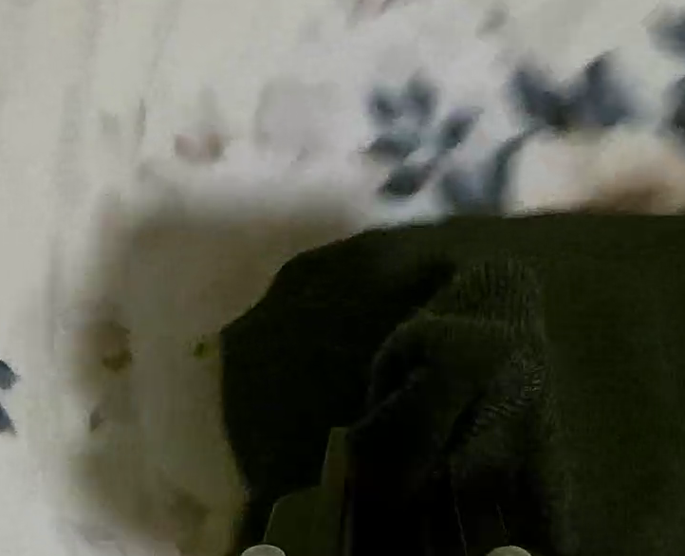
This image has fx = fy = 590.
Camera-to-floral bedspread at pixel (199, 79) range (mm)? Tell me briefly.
Roughly 215mm from the viewpoint.

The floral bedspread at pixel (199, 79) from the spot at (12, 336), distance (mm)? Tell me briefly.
I get 133mm.

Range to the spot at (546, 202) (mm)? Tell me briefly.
Around 190mm.

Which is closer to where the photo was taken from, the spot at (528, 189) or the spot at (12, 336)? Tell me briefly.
Pretty sure it's the spot at (528, 189).

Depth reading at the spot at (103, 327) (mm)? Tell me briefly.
Looks like 216mm.

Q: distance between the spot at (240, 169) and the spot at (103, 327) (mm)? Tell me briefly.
81mm

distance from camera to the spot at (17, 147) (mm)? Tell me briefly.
Depth: 228mm.

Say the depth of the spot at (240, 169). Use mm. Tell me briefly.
Looks like 210mm.

